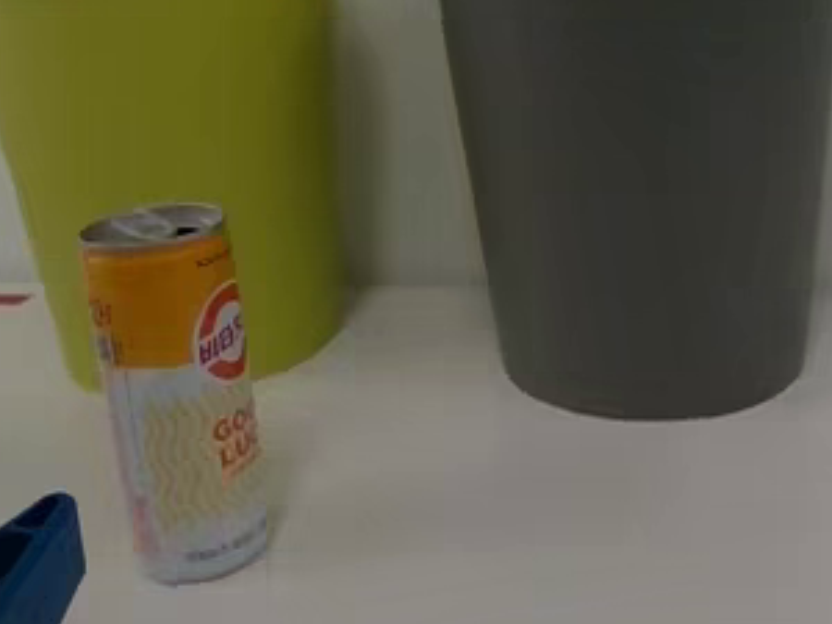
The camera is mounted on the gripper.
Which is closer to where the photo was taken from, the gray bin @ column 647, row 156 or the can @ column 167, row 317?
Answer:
The nearer one is the can.
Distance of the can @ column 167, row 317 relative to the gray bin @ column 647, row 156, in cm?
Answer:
Close to 20.6 cm.
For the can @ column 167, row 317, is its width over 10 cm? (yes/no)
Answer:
no
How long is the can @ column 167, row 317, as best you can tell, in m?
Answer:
It's 0.137 m long.
